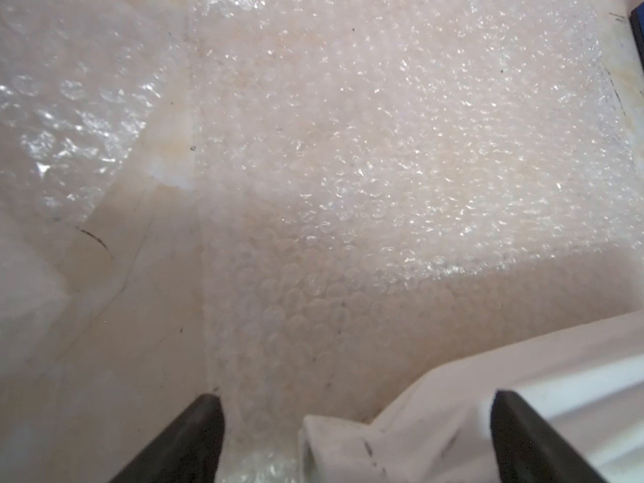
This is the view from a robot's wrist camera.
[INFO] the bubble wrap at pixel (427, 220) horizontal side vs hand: right
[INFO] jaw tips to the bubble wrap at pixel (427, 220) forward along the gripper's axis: 11 centimetres
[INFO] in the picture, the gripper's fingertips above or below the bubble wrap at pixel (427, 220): below
